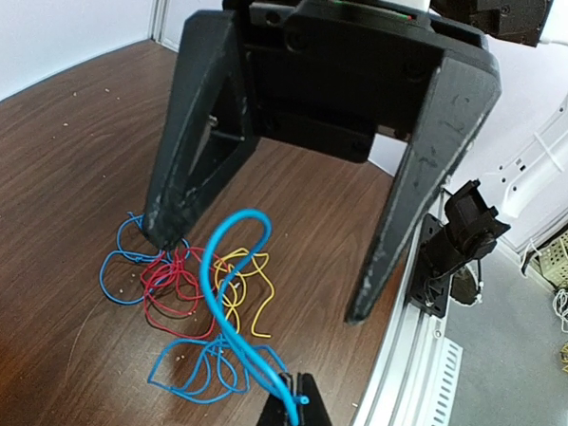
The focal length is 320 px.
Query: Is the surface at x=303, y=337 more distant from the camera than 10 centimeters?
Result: yes
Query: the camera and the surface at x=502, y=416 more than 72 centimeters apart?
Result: no
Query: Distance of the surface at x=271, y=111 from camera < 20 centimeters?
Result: yes
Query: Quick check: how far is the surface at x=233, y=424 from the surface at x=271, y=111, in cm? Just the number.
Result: 26.8
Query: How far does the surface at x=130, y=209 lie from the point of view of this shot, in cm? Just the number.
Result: 35.5
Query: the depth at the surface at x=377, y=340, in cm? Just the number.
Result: 35.2
